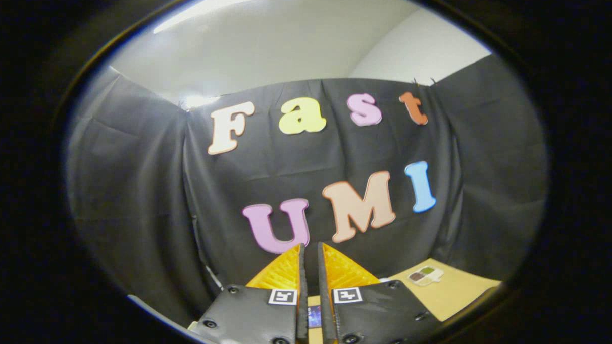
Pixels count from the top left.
1. Give the pixel coordinates of a small flat card. If something is missing from the image, reply "unknown".
(x=425, y=276)
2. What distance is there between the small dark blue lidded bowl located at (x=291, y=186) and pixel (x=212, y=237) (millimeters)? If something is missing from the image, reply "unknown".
unknown
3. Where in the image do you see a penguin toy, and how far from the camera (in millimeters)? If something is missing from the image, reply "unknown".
unknown
